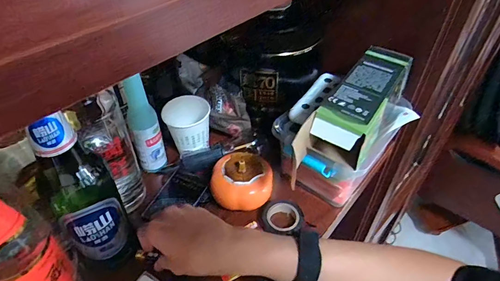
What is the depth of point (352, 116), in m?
0.40
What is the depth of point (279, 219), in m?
0.46
